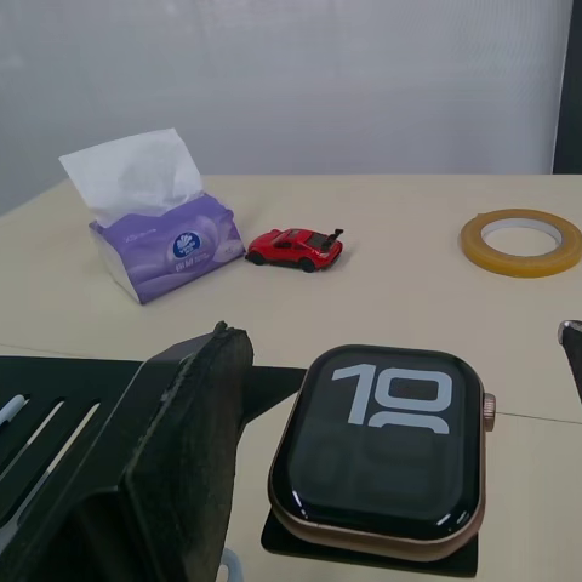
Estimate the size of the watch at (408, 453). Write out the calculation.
Physical size ≈ 3.5 cm
Endpoints: (282, 435), (484, 464)
Size in pixels = sqrt((484 - 282)^2 + (464 - 435)^2) = 204 px
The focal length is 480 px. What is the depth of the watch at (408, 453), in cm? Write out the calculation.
Depth = focal length * physical size / size in pixels = 480 * 3.5 / 204 = 8.2 cm
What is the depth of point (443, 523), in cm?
7.1
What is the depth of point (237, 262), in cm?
49.5
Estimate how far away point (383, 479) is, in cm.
7.8
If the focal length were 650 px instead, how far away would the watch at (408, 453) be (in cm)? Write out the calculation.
Depth = focal length * physical size / size in pixels = 650 * 3.5 / 204 = 11.2 cm
